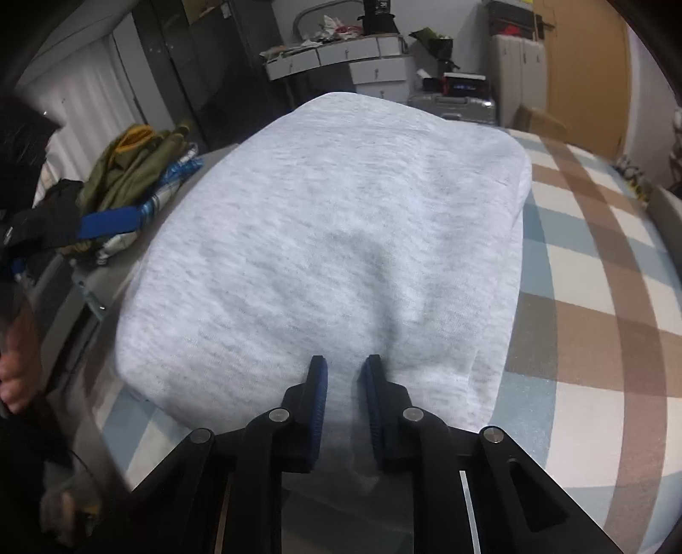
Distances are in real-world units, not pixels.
Q1. What is the Euclidean distance between the point at (484, 161) and the point at (485, 419)?
A1. 174 mm

Q2. how far the point at (215, 369) from the point at (359, 270)
A2. 87 mm

Q3. Camera distance of the point at (346, 222)?
A3. 135 mm

Q4. From the camera's point of view, which is nearer: the point at (484, 161) or the point at (130, 217)?
A4. the point at (484, 161)

